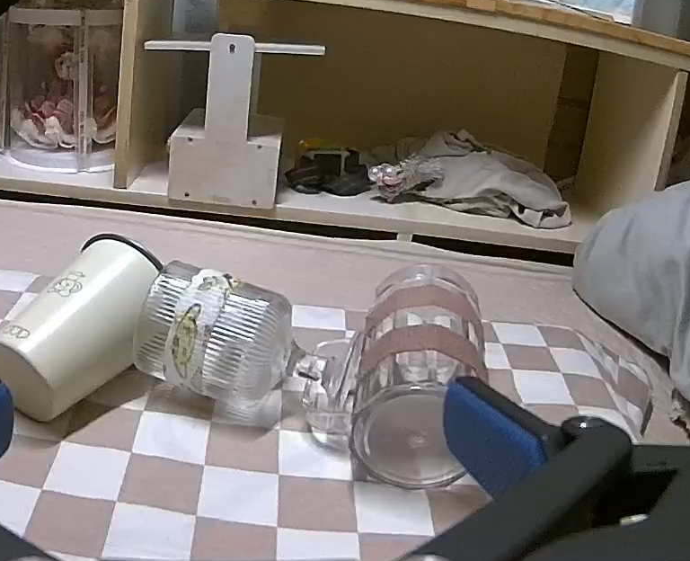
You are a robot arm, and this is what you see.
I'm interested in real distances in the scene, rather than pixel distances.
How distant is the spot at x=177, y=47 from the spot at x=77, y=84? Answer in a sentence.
It's about 15.9 cm.
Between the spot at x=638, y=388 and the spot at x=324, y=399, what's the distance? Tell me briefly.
Around 34.0 cm, point to point.
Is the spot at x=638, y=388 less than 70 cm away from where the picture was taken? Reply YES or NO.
YES.
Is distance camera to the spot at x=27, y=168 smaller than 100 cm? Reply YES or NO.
YES.
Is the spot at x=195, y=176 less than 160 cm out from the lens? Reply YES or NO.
YES.
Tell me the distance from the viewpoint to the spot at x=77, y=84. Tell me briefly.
78.4 cm or so.
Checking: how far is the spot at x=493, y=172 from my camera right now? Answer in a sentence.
It's 89.9 cm away.
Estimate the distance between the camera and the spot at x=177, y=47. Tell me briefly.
73.1 cm, roughly.
